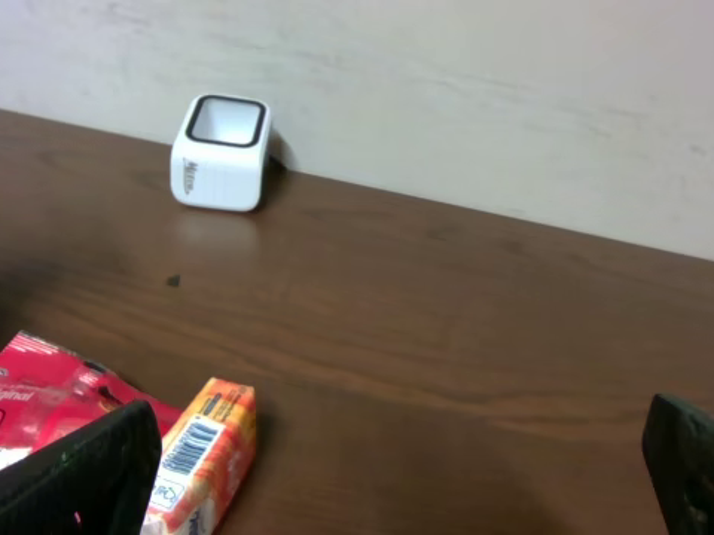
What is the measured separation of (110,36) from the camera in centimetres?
57.6

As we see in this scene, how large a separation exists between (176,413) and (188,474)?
7.6 cm

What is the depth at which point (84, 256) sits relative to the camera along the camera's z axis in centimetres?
41.2

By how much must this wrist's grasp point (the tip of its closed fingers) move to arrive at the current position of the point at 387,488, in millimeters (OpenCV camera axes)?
(10, 87, 170)

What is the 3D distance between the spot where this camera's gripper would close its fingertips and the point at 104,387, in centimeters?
22.5

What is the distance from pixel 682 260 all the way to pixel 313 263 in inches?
17.25

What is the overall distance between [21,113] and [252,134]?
365 millimetres

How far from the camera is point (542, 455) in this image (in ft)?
0.959

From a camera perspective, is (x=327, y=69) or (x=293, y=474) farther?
(x=327, y=69)

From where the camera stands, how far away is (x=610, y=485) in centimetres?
27.9

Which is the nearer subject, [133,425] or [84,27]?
[133,425]

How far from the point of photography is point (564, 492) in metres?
0.272

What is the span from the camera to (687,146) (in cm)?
49.5

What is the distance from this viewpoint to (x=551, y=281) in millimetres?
467

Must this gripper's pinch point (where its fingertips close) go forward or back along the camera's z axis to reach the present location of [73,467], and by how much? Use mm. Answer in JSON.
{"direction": "back", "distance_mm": 21}

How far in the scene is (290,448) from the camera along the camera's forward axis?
0.280 meters

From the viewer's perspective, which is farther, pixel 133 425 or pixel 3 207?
pixel 3 207

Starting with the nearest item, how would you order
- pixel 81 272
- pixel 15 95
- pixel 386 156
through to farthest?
pixel 81 272, pixel 386 156, pixel 15 95

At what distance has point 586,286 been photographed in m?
0.470

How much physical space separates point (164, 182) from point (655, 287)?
1.772ft

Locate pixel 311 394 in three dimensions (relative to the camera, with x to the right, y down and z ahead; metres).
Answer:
(-0.029, 0.082, 0.315)

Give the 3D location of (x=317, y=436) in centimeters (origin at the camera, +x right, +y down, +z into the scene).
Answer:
(-2.3, 10.0, 28.8)

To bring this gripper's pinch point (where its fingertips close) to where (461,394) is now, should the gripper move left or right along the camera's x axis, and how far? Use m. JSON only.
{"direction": "right", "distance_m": 0.066}

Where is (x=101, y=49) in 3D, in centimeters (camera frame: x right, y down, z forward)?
(-29.8, -25.7, 58.7)

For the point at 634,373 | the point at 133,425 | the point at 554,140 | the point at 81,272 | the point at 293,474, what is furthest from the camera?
the point at 554,140

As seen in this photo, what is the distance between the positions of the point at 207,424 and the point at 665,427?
19.2 cm

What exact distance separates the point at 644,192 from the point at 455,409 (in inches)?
15.18
